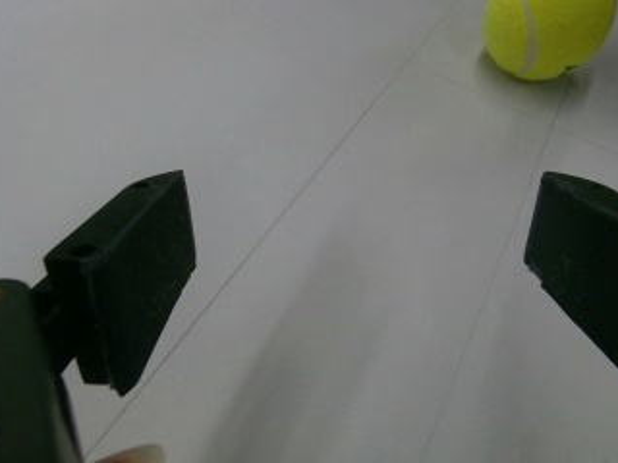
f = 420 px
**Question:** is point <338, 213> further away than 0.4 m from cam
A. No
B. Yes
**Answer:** A. No

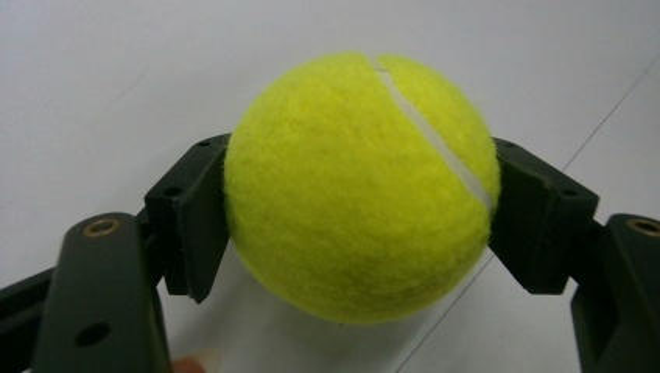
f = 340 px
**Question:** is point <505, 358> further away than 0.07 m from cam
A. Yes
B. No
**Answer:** A. Yes

